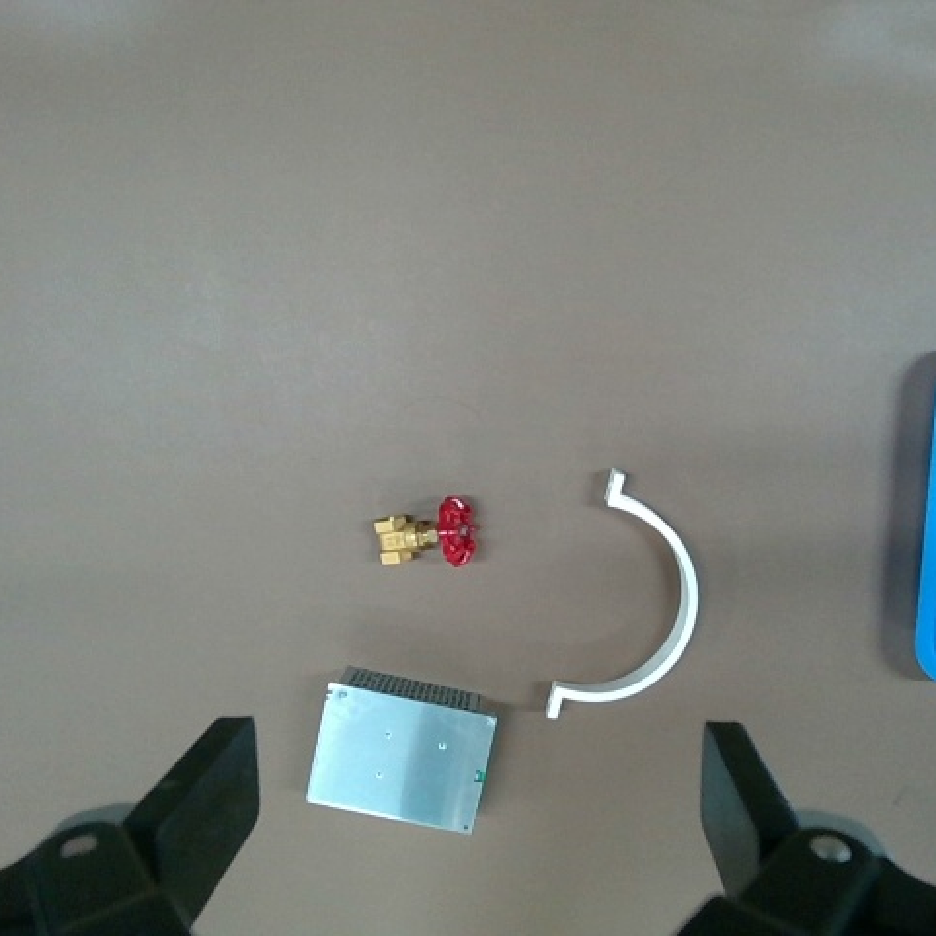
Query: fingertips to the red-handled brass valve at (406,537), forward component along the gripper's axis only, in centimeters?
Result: 40.3
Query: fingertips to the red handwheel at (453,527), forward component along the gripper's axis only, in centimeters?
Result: 38.6
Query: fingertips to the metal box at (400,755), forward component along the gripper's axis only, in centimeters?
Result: 39.3
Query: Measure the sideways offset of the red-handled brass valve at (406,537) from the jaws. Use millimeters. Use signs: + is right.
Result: -81
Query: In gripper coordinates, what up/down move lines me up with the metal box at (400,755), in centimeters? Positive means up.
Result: -18.5
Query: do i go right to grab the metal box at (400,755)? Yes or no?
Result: no
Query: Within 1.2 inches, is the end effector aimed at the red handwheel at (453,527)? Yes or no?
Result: no
